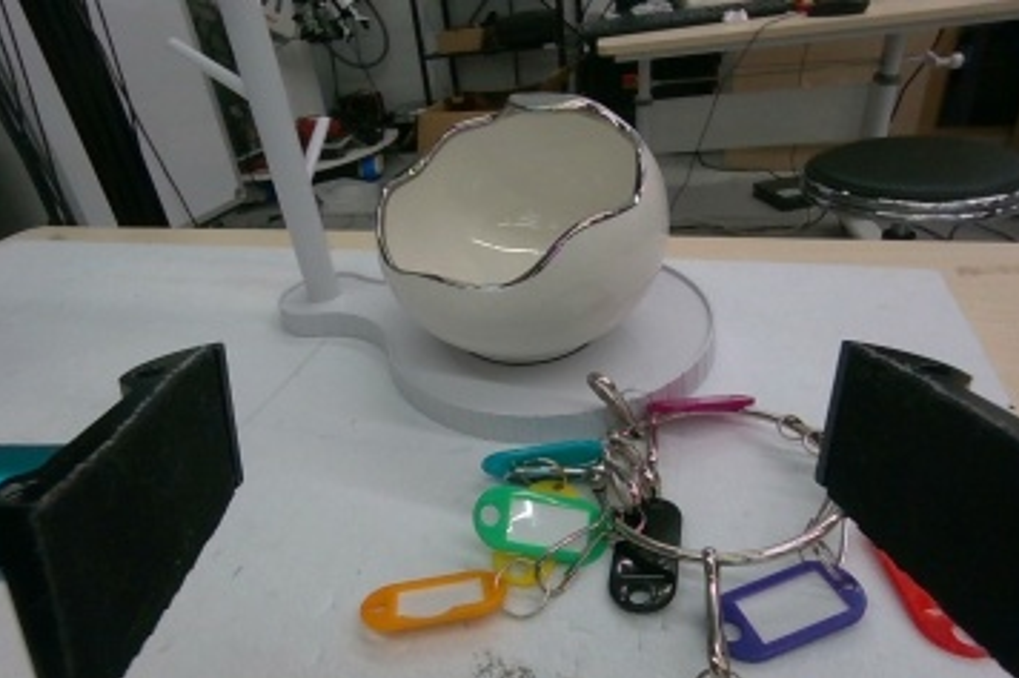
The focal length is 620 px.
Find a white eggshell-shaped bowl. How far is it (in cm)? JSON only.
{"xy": [522, 221], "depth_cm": 33.5}
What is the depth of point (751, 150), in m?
2.169
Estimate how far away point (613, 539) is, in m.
0.214
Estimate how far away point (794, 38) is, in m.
1.161
